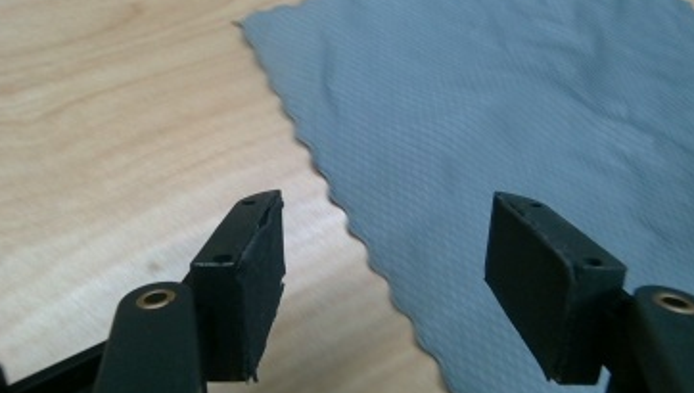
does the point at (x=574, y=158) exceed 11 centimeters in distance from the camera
yes
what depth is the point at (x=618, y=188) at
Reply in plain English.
The z-distance from the camera to the point at (x=618, y=188) is 16.1 centimeters.
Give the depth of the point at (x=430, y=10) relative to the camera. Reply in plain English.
From the lens, the point at (x=430, y=10) is about 19.9 centimeters away.
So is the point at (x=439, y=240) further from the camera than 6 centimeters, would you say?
yes
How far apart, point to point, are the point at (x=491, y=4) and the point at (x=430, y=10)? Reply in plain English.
In the real scene, the point at (x=491, y=4) and the point at (x=430, y=10) are separated by 3.4 centimeters, point to point.
